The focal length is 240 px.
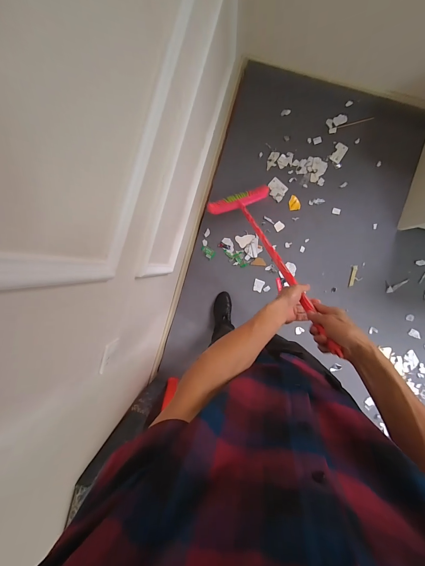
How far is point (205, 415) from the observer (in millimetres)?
293

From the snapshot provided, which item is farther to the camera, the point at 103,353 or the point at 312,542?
the point at 103,353

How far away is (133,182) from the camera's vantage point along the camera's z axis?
52.0 cm

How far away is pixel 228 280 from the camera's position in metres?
1.410

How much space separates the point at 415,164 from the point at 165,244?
4.635 ft

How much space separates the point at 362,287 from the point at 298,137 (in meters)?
0.895

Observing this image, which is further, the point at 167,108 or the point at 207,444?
the point at 167,108

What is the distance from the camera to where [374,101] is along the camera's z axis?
1266 millimetres

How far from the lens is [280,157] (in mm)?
1339

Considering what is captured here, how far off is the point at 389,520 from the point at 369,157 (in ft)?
5.185

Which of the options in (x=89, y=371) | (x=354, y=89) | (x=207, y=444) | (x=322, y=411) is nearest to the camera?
(x=207, y=444)

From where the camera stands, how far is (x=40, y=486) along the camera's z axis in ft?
1.577

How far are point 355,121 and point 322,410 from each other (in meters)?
1.511

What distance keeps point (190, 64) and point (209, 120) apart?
1.249 feet

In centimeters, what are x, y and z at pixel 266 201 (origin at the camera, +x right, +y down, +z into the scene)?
(30.1, -45.1, 135.3)

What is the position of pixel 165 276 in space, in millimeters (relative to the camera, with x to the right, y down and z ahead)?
(-212, -29, 1109)

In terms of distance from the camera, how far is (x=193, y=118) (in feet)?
3.004

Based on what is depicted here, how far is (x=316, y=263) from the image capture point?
1363mm

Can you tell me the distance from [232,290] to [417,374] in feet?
3.732

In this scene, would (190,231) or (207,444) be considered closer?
(207,444)

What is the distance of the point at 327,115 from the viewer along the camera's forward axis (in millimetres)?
1312

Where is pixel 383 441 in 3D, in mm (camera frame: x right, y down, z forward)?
(203, 189, 290)

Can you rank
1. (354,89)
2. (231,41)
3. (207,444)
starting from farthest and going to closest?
(354,89)
(231,41)
(207,444)
